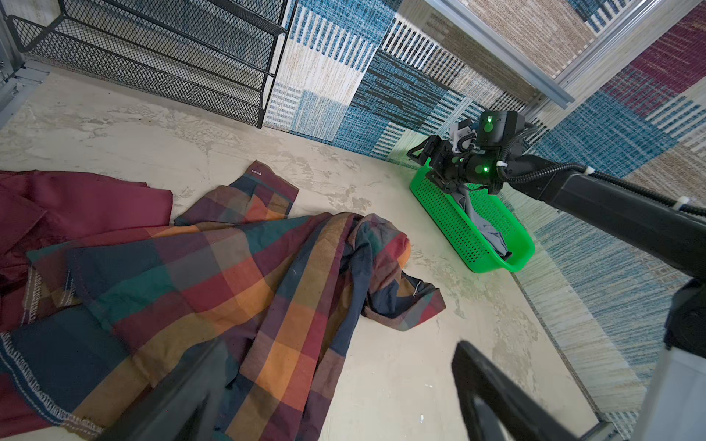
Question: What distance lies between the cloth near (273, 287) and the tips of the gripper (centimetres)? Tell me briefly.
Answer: About 29.0 cm from the cloth near (273, 287).

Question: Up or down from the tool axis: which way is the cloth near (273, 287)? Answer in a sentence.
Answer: Move the gripper down.

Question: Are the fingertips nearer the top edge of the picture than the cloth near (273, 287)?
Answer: No.

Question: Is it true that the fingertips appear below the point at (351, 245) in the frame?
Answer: Yes.

